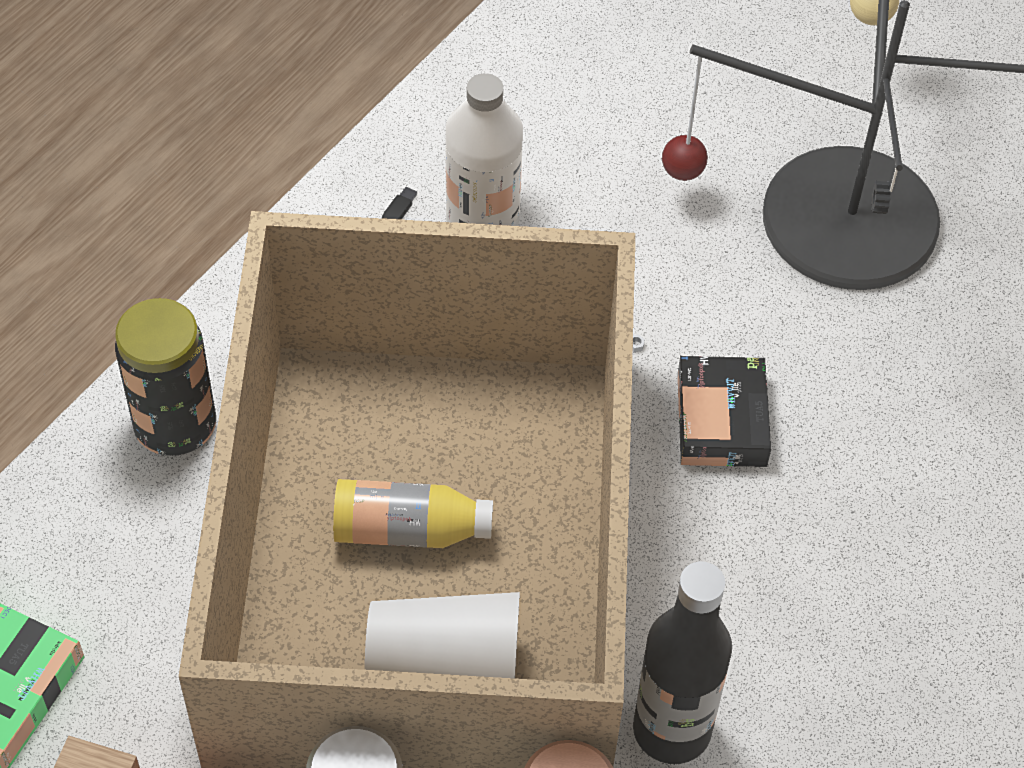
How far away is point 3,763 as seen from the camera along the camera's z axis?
5.044 feet

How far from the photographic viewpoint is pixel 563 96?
1.932 metres

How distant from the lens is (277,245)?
1646mm

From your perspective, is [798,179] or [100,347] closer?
[798,179]

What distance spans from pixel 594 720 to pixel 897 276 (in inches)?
22.38

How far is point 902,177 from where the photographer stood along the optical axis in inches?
73.59

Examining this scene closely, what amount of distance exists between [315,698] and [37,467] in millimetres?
396

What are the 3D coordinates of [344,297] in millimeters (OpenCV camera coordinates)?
(-136, -70, 1699)

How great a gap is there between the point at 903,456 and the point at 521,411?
1.038ft

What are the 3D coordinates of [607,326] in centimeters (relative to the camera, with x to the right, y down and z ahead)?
(7.8, -4.7, 171.3)

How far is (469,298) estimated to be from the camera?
1.691 metres

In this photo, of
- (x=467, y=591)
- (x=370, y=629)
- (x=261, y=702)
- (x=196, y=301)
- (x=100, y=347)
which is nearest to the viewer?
(x=261, y=702)

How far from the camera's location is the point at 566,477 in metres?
1.700

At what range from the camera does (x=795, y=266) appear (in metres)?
1.820

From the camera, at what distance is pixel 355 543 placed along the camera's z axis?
1662 millimetres

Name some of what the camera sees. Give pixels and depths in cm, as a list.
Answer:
- box (723, 411): 170.9 cm
- bottle (407, 514): 162.4 cm

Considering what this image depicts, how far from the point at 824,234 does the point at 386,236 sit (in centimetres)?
42.3

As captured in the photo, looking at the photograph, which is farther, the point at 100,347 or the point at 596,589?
the point at 100,347
